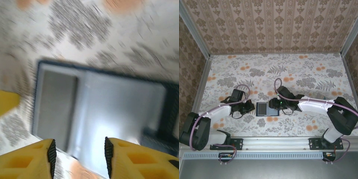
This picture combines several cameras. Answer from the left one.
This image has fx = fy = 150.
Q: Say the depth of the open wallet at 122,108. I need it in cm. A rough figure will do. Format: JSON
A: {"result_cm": 13}
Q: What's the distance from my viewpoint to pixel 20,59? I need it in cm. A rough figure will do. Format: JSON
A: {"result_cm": 21}
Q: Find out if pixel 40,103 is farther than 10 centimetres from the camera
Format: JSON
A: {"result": true}
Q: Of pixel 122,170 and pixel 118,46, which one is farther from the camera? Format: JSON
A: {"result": "pixel 118,46"}
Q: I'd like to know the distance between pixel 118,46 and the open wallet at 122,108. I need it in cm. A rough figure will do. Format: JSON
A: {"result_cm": 6}
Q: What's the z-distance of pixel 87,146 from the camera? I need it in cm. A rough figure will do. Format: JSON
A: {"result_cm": 16}
